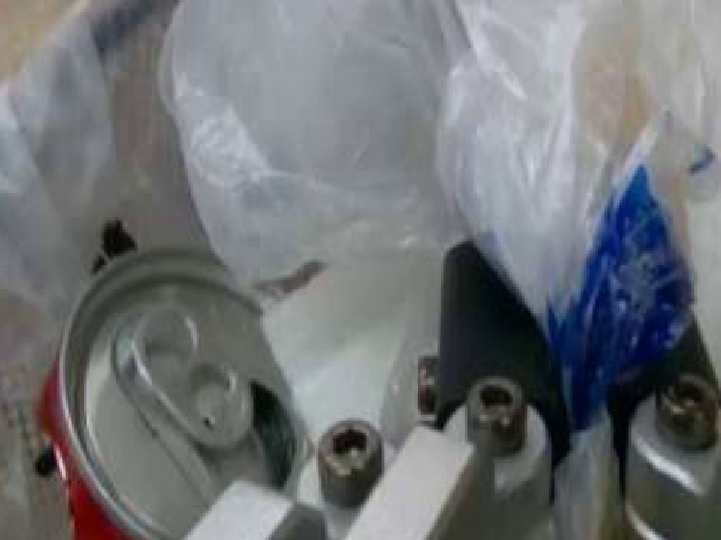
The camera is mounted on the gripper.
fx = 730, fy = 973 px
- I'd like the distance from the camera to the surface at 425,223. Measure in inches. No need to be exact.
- 6 in
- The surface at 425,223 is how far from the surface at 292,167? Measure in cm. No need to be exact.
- 3 cm
